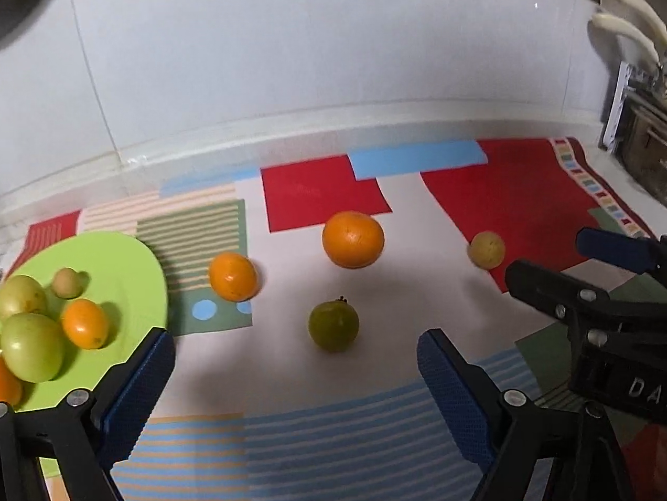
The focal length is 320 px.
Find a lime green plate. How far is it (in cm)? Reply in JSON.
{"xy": [126, 264], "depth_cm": 22.7}
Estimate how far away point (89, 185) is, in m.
0.296
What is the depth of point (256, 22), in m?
0.237
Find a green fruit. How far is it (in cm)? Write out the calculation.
Pixel: (333, 324)
Edge pixels: (309, 334), (359, 320)
Apparent size = sqrt((359 - 309)^2 + (334 - 320)^2) = 52 px
True size ≈ 2.8 cm
Depth = focal length * true size / apparent size = 320 * 2.8 / 52 = 17.2 cm
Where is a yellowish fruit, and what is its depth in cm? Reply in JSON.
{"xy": [486, 248], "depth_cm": 19.6}
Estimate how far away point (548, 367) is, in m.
0.142
